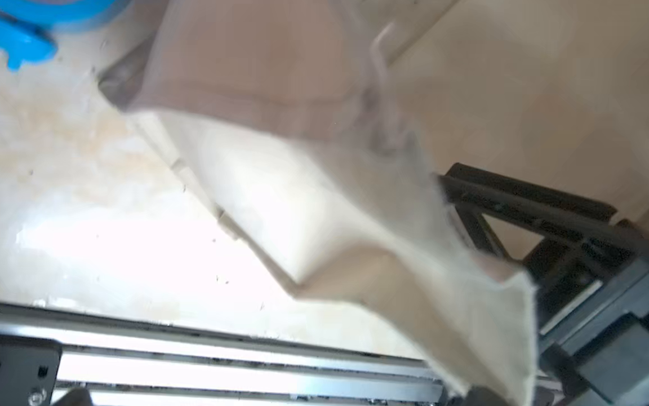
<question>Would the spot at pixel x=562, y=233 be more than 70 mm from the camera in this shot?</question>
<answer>yes</answer>
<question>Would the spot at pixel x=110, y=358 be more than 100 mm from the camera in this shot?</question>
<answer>yes</answer>
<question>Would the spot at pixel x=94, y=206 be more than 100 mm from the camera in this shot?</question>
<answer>yes</answer>
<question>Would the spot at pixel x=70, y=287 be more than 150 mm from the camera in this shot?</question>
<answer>yes</answer>
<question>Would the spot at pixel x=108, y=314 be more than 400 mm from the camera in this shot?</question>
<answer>no</answer>
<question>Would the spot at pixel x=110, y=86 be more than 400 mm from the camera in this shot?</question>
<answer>no</answer>
